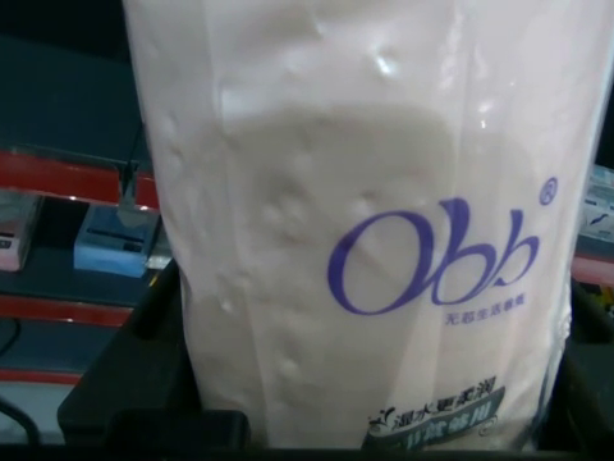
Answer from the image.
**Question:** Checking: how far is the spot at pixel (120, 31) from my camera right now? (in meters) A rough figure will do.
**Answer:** Looks like 0.48 m.

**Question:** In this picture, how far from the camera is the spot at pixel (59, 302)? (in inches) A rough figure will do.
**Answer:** I'd say 28 in.

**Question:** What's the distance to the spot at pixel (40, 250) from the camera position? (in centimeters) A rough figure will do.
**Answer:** It's roughly 74 cm from the lens.

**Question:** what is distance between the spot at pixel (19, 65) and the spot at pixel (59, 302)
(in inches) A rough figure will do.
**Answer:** Approximately 17 in.

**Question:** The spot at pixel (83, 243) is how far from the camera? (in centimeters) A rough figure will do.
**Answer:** Looks like 73 cm.

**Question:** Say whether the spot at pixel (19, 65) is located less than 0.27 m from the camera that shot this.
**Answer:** nope

